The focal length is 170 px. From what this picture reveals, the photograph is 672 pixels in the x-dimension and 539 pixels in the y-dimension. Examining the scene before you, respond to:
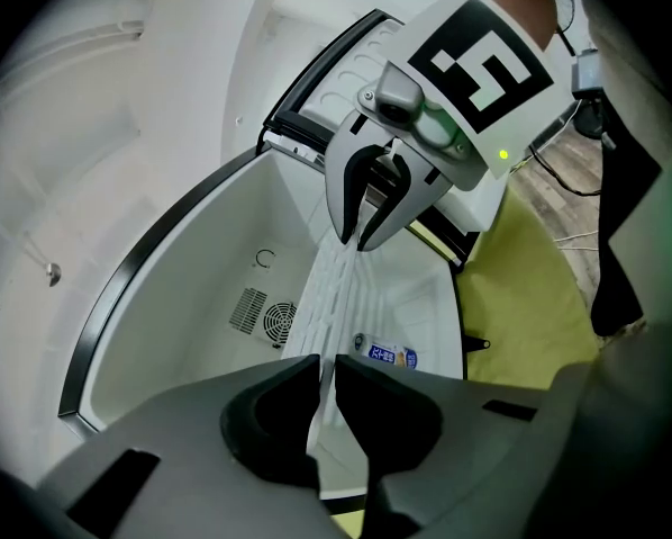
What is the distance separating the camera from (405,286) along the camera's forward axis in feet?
1.346

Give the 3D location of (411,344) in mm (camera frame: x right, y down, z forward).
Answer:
(161, 158, 324)

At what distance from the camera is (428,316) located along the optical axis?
324 millimetres

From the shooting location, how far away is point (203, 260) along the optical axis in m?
0.178

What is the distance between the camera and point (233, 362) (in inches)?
9.67

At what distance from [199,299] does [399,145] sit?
0.967 feet

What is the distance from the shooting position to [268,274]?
0.353 metres

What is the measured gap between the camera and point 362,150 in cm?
11.1

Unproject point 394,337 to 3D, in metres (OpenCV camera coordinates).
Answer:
(0.140, 0.159, 0.375)

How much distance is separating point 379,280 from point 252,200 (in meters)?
0.342

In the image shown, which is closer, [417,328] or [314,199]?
[314,199]

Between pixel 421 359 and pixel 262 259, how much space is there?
1.292 feet

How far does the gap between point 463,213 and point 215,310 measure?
484 millimetres

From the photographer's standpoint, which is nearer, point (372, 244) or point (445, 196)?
point (372, 244)

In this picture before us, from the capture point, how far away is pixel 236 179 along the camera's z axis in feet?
0.568

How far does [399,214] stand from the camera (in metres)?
0.131

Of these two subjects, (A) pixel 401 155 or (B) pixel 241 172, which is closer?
(A) pixel 401 155

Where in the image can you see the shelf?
[334, 301]
